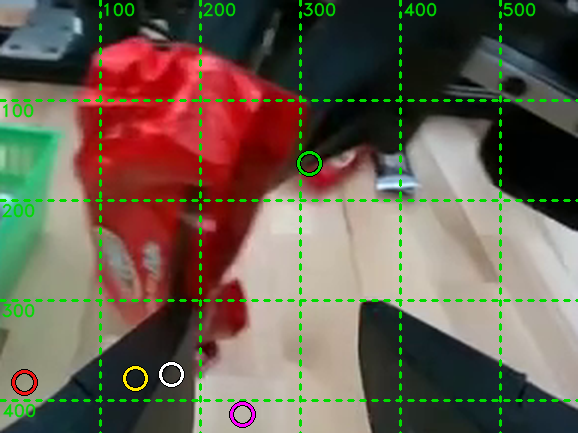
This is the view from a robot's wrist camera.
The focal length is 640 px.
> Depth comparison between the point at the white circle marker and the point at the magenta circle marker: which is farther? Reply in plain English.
As for the point at the white circle marker and the point at the magenta circle marker, the farther away is the point at the magenta circle marker.
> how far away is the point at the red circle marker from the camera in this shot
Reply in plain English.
The camera is separated from the point at the red circle marker by 0.270 m.
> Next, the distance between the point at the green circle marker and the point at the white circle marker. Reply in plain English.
The straight-line distance between the point at the green circle marker and the point at the white circle marker is 0.084 m.
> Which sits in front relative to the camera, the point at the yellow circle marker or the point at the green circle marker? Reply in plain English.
Of the point at the yellow circle marker and the point at the green circle marker, the lower depth value goes to the point at the yellow circle marker.
